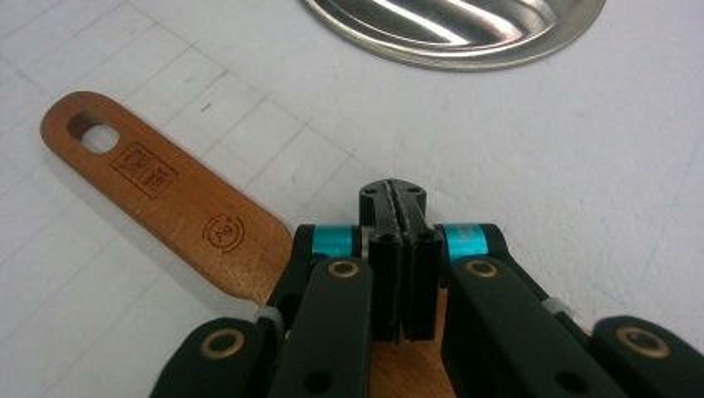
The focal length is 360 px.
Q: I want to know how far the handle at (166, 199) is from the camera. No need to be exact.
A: 11 cm.
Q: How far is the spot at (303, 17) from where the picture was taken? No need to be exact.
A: 15 cm.
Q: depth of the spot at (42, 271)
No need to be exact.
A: 11 cm.
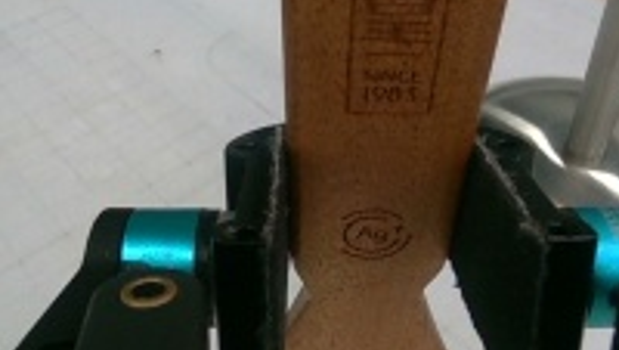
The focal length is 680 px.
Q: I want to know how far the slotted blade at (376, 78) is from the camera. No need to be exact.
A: 8 cm.
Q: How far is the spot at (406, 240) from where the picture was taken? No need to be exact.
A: 10 cm.
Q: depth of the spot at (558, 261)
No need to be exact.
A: 7 cm.
